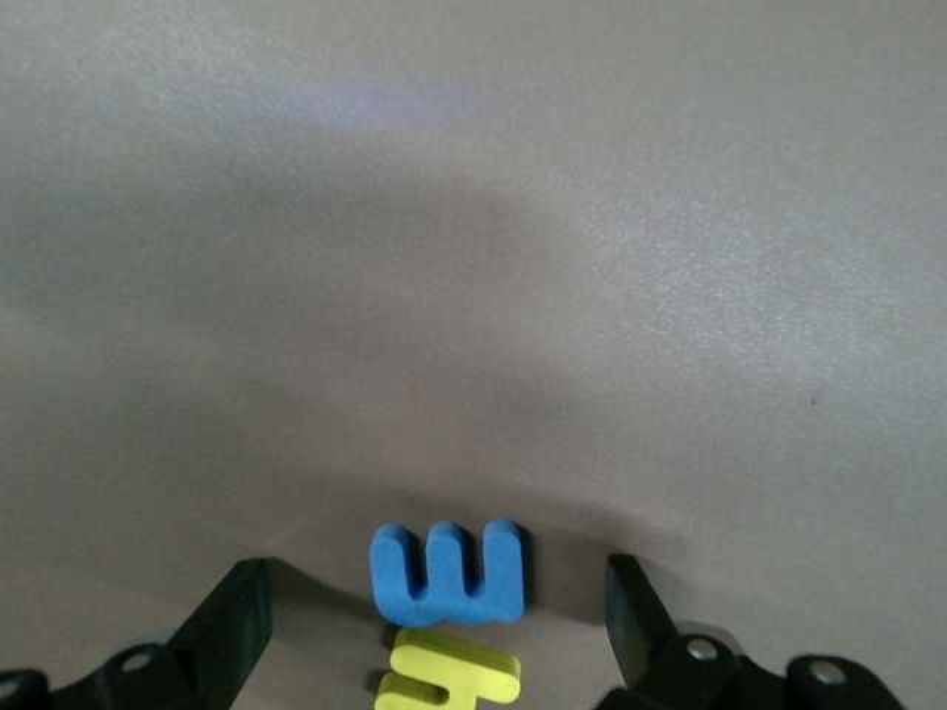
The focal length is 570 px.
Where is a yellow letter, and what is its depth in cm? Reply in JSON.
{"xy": [449, 676], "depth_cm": 14.1}
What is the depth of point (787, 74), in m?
0.12
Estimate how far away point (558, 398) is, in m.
0.14
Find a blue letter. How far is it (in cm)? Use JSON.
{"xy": [446, 571], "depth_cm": 13.8}
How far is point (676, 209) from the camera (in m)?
0.13
